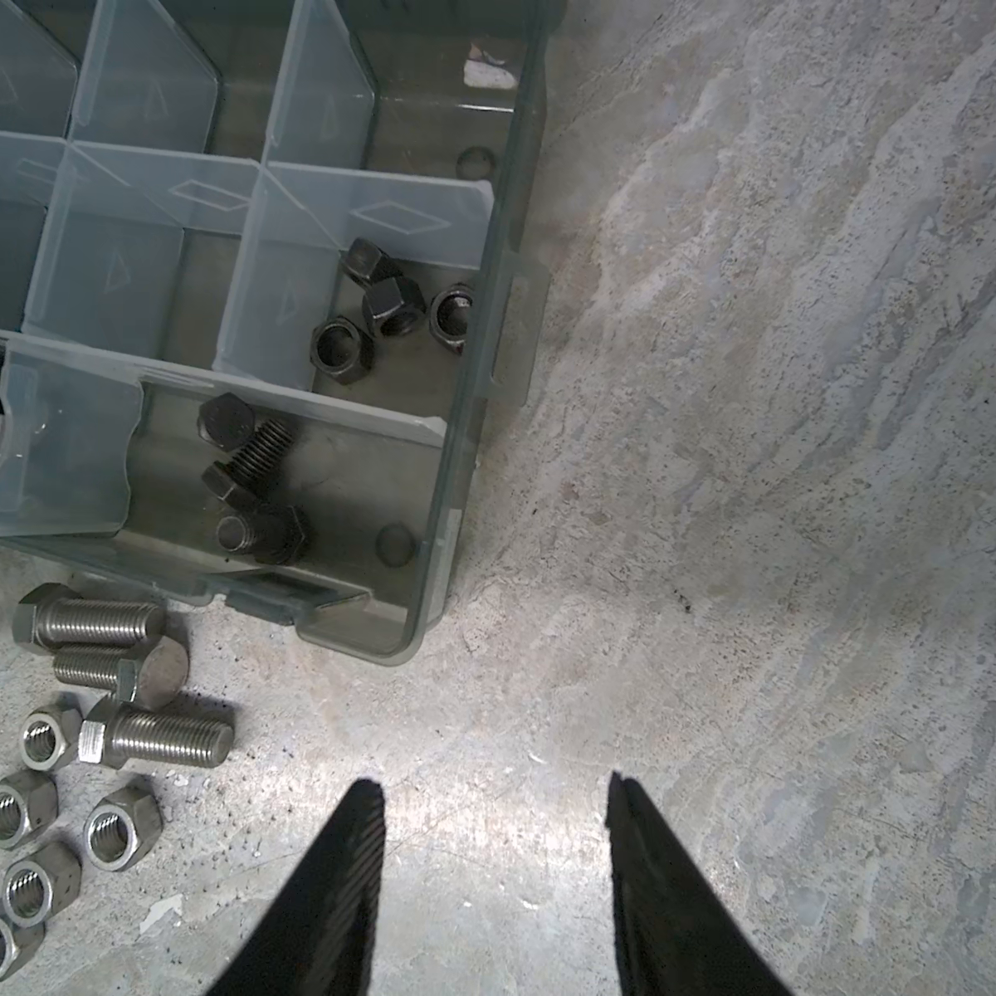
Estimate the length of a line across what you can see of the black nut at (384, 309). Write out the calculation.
Actual size ≈ 2.2 cm
Endpoints: (364, 316), (423, 298)
Size in the image = √((423 - 364)² + (316 - 298)²) = 62 px
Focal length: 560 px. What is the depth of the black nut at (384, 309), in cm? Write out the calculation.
Depth = focal length × actual size / size in the image = 560 × 2.2 / 62 = 19.9 cm
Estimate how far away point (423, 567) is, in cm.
16.3
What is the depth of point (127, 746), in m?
0.209
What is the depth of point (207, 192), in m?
0.197
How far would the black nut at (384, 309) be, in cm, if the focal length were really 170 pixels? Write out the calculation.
Depth = focal length × actual size / size in the image = 170 × 2.2 / 62 = 6.0 cm
